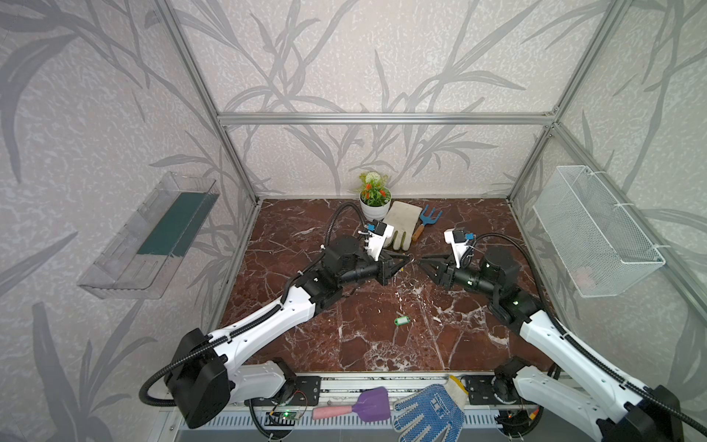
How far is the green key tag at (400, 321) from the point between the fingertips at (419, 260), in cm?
27.4
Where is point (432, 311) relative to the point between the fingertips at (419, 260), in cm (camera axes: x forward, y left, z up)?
18.4, -7.5, -19.7
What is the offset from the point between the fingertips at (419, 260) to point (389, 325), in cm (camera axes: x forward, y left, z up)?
15.4, 7.2, -23.3
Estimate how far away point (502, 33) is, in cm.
79.7
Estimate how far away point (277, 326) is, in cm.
48.9
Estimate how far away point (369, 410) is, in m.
0.712
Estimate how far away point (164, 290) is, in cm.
59.3
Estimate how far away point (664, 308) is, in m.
0.632
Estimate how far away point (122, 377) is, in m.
0.621
